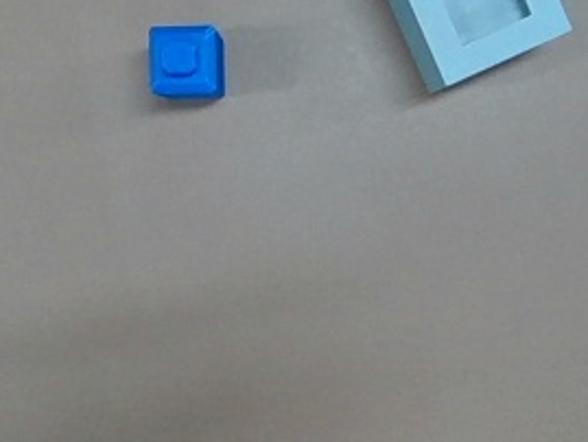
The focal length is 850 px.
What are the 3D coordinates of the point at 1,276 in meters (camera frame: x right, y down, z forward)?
(-0.229, 0.044, 0.652)

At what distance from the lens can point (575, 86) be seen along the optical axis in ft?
2.085

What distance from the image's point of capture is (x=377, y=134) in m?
0.642

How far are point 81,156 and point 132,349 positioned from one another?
154mm

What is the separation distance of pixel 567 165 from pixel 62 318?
15.92 inches

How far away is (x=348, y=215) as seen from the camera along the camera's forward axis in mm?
646

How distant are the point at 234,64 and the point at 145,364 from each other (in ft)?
0.793

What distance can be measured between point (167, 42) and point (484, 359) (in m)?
0.335

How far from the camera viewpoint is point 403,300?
64.9cm

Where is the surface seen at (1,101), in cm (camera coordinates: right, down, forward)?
(-22.6, -9.2, 64.3)

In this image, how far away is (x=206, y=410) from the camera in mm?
656

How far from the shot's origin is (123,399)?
2.153ft

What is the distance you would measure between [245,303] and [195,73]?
187 millimetres

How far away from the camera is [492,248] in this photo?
25.40 inches

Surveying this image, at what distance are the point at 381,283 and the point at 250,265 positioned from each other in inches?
3.99

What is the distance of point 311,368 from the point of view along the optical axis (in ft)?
2.143

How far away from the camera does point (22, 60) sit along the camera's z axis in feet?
2.101

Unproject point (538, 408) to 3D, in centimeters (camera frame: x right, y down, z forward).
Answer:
(18.8, 14.4, 65.2)
